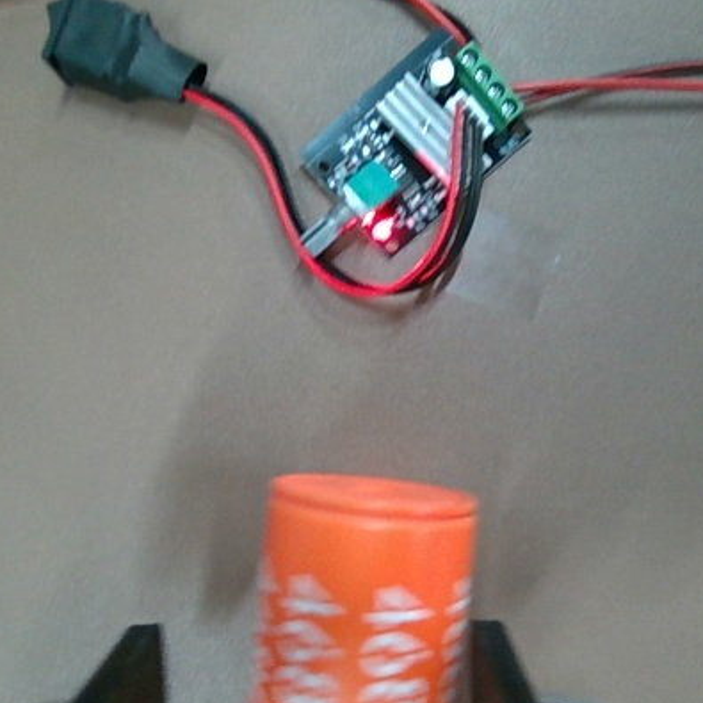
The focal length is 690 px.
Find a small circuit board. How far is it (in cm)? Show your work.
Position in the image: (381, 159)
Endpoints: (304, 238), (497, 72)
Apparent span = √((497 − 304)² + (238 − 72)²) = 255 px
Physical span ≈ 6.2 cm
Distance = focal length × physical span / apparent span = 690 × 6.2 / 255 = 16.8 cm
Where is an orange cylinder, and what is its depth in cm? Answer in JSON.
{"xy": [365, 568], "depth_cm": 12.3}
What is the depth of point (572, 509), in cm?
17.5
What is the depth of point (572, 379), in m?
0.177
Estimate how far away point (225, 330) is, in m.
0.177
